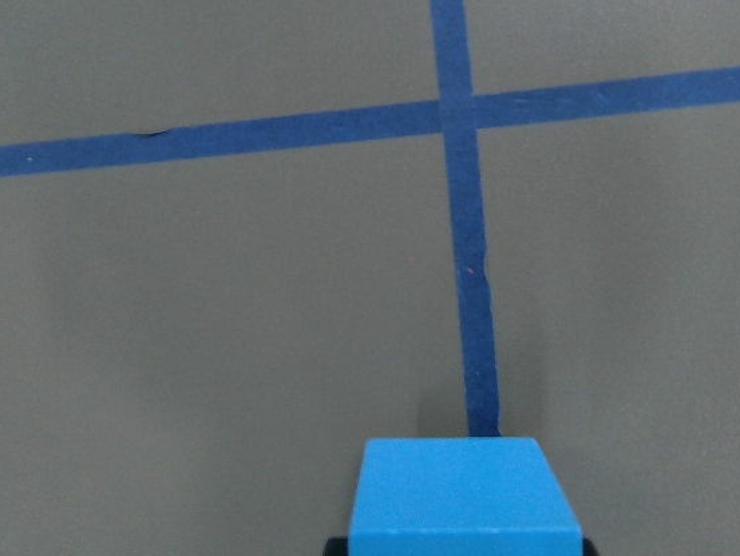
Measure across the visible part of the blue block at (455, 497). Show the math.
Physical size ≈ 4.5 cm
Edges: (356, 497), (565, 497)
Apparent size = 565 − 356 = 209 px
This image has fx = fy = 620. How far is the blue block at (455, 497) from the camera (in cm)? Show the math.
Depth = focal length × physical size / apparent size = 620 × 4.5 / 209 = 13.3 cm
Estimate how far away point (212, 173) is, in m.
0.191
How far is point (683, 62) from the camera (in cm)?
17.6
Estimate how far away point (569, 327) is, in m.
0.182
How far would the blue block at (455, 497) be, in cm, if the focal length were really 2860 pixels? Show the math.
Depth = focal length × physical size / apparent size = 2860 × 4.5 / 209 = 61.6 cm
